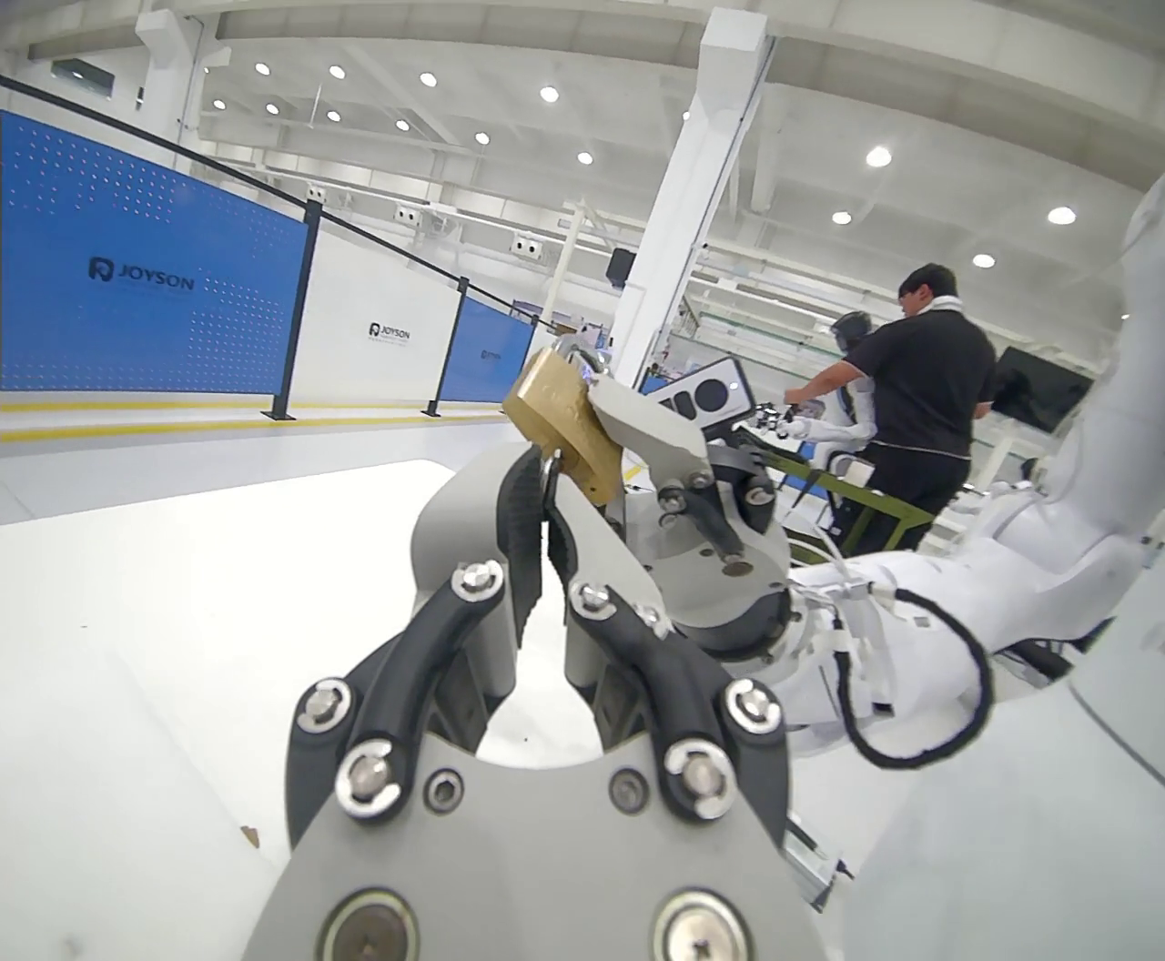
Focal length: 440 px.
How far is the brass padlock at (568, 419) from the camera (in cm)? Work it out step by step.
Actual span ≈ 4.2 cm
Edges: (521, 373), (621, 472)
Span in the image = √((621 - 521)² + (472 - 373)²) = 141 px
Distance from the camera = focal length × actual span / span in the image = 440 × 4.2 / 141 = 13.1 cm
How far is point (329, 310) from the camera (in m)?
2.48
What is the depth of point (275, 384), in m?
2.36
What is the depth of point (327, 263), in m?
2.34
